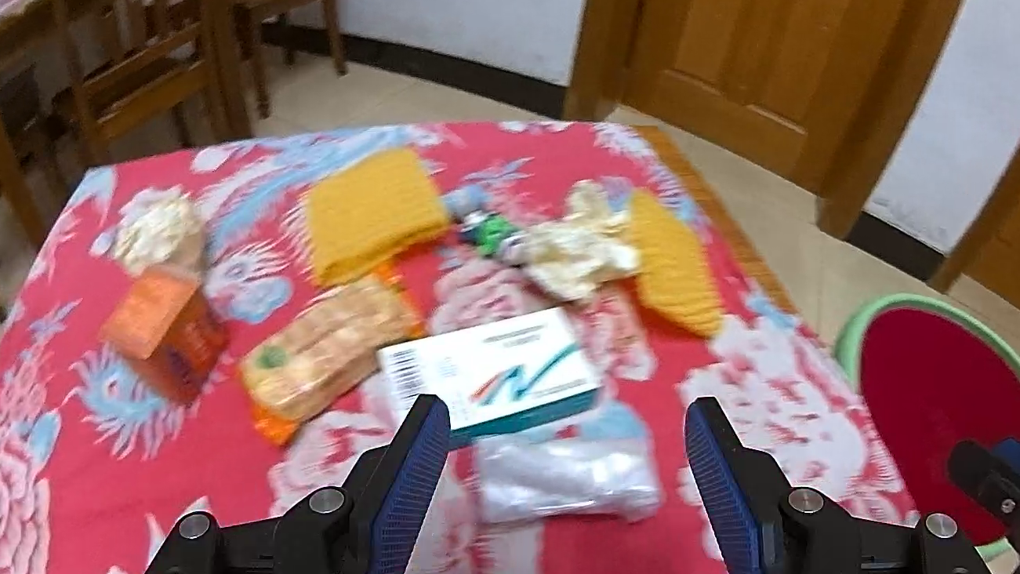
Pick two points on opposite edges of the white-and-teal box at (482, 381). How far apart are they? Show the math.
True size: about 9.0 cm
Opposite edges: (390, 403), (587, 357)
Apparent size = sqrt((587 - 390)^2 + (403 - 357)^2) = 202 px
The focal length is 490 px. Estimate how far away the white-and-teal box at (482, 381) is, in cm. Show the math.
Depth = focal length * true size / apparent size = 490 * 9.0 / 202 = 21.8 cm
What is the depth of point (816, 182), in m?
1.486
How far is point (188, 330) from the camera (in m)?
0.172
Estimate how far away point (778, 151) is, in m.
1.497
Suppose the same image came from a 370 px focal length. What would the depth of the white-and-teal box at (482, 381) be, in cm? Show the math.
Depth = focal length * true size / apparent size = 370 * 9.0 / 202 = 16.5 cm
